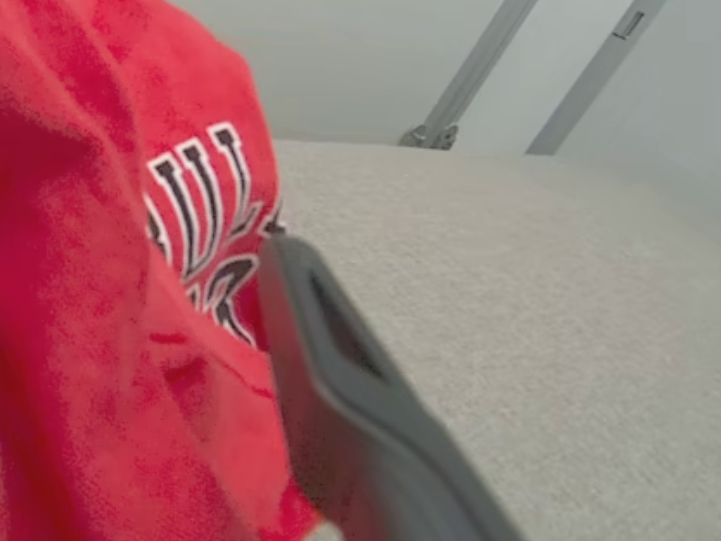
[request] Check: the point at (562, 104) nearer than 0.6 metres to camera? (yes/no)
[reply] no
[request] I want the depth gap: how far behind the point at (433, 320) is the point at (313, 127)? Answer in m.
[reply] 0.632 metres
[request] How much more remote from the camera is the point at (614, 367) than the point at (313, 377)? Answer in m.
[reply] 0.374 metres
